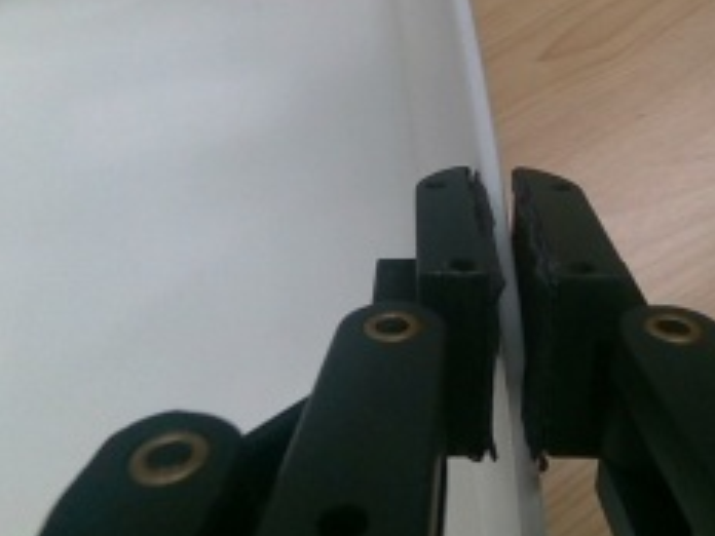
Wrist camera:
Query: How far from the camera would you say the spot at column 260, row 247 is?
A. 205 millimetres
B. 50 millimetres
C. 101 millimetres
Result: A.
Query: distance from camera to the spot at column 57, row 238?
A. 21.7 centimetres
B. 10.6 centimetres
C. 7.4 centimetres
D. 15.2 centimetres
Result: A.
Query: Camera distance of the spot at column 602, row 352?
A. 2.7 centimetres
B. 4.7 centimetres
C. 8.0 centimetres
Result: C.
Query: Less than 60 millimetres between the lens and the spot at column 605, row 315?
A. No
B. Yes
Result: A.
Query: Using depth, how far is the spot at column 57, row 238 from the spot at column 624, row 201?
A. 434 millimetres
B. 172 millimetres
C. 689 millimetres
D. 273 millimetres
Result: B.
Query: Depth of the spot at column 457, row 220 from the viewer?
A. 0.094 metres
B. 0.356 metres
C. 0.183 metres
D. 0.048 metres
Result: A.
